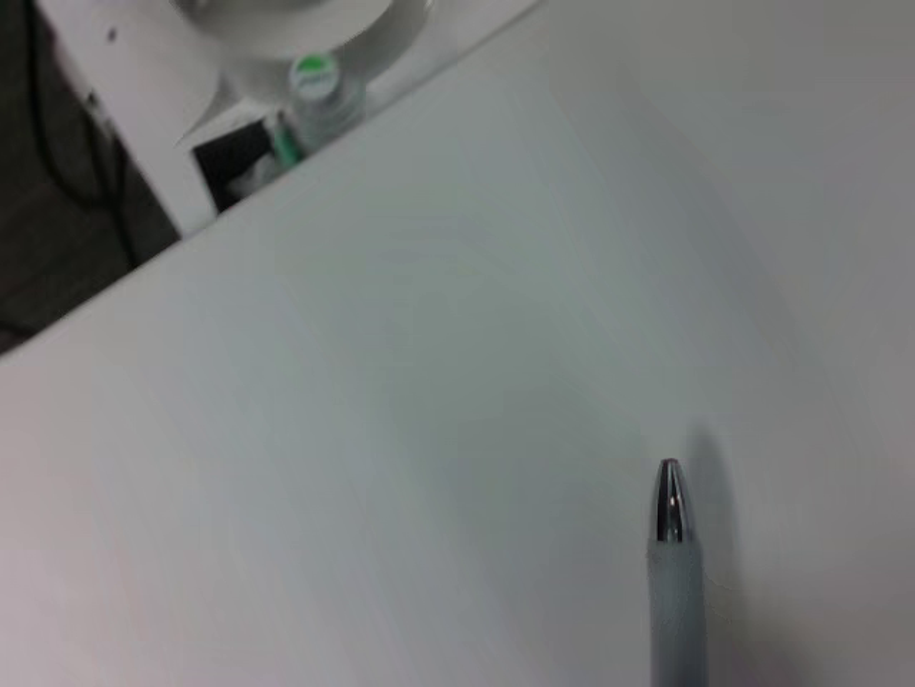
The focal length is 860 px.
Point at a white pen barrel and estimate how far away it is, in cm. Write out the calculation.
Position in the image: (675, 564)
Edges: (651, 614), (704, 613)
Span in pixels = √((704 - 651)² + (614 - 613)²) = 53 px
Real span ≈ 1.2 cm
Depth = focal length × real span / span in pixels = 860 × 1.2 / 53 = 19.5 cm
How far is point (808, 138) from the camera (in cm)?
19.9
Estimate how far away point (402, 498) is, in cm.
19.7
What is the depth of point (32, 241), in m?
1.022
